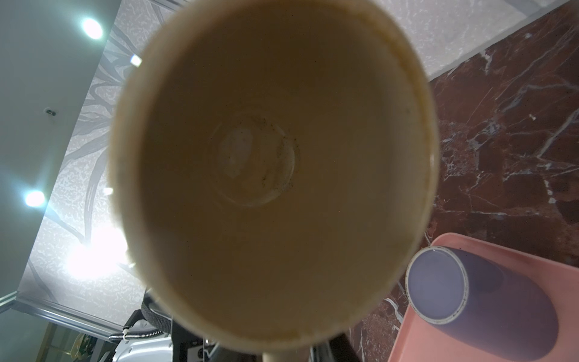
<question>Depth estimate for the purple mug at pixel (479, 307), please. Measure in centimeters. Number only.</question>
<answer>17.2</answer>
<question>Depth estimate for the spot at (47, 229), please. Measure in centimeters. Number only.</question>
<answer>67.4</answer>
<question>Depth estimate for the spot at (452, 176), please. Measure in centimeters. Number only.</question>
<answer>34.5</answer>
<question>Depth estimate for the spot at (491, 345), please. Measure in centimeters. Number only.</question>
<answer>17.7</answer>
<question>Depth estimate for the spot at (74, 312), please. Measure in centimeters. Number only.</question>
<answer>68.3</answer>
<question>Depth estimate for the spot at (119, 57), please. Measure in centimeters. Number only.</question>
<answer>67.0</answer>
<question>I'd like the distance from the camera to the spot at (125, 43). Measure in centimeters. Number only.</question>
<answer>66.9</answer>
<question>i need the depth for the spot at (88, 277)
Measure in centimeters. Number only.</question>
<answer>69.0</answer>
